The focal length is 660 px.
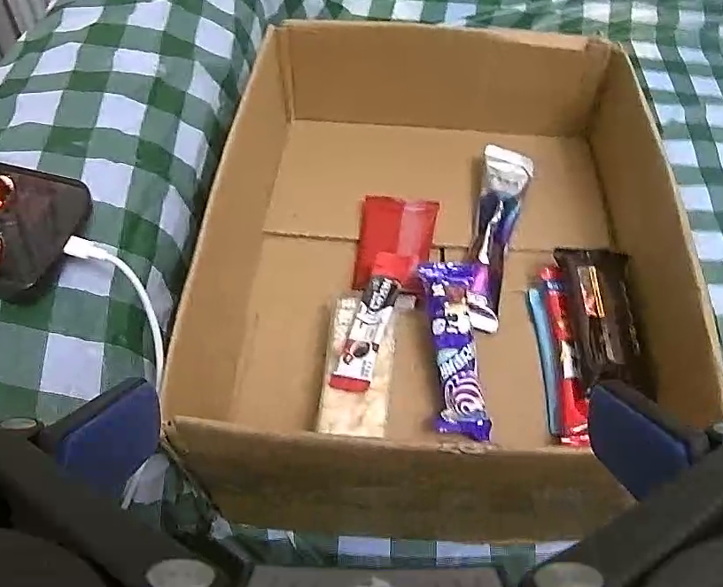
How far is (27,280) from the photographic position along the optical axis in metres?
0.290

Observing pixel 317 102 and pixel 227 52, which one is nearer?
pixel 227 52

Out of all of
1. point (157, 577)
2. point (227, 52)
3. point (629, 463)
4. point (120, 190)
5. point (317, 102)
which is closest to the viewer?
point (157, 577)

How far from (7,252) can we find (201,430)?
0.133 m

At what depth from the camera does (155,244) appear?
36.7 centimetres

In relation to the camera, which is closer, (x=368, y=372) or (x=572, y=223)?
(x=368, y=372)

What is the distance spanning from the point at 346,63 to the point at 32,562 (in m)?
0.492

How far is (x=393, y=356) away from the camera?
39.5cm

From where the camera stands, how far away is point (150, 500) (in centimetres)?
32.9

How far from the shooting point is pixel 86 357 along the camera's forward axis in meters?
0.305

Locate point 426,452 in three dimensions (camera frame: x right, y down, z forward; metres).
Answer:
(0.028, 0.070, 0.284)

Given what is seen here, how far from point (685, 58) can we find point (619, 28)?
84mm

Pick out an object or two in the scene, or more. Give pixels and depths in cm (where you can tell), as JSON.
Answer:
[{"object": "cardboard box", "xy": [236, 202], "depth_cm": 41.2}, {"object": "white charging cable", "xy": [86, 250]}]

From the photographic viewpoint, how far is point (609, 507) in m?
0.321

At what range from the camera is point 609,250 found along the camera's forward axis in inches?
17.25

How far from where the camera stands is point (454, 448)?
11.08 inches

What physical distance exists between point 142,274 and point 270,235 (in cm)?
14.5

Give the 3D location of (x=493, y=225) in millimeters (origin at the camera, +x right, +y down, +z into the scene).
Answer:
(94, -48, 461)
